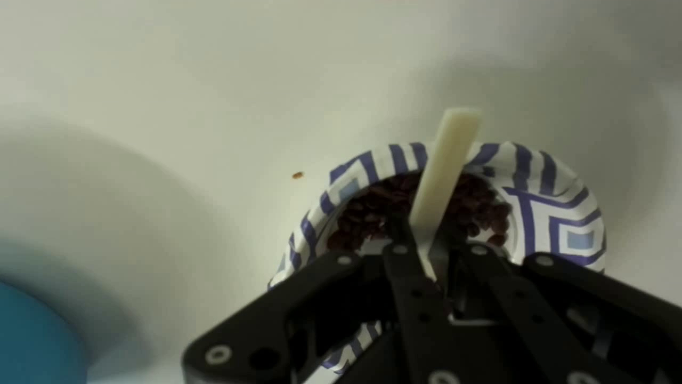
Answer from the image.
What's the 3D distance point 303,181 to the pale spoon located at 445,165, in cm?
That's roughly 7.3 centimeters.

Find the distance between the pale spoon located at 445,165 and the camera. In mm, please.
The depth is 140 millimeters.

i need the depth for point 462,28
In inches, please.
It's about 6.0 inches away.

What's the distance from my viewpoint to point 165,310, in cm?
It's roughly 23.4 centimeters from the lens.

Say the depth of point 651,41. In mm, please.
153 millimeters or so.

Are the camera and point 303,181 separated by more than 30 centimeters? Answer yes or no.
No

